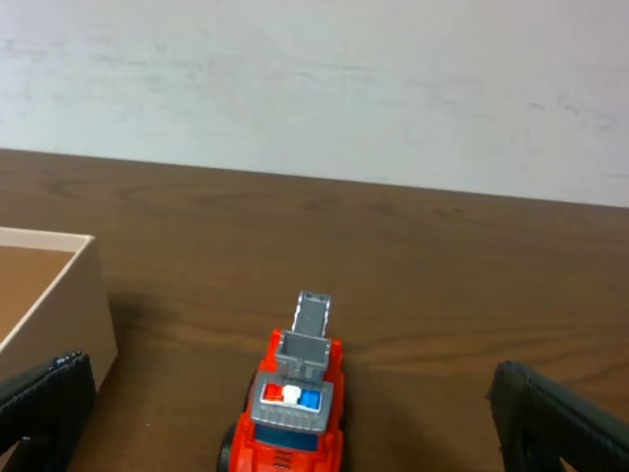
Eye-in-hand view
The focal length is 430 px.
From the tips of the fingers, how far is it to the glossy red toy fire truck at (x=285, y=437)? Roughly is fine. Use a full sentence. The distance separating the glossy red toy fire truck at (x=285, y=437) from the fingertips is 5in.
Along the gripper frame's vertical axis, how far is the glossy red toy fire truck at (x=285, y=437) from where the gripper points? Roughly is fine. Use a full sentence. The TCP, moving up or down in the gripper's own frame to center on the glossy red toy fire truck at (x=285, y=437), needs to go 4in down.
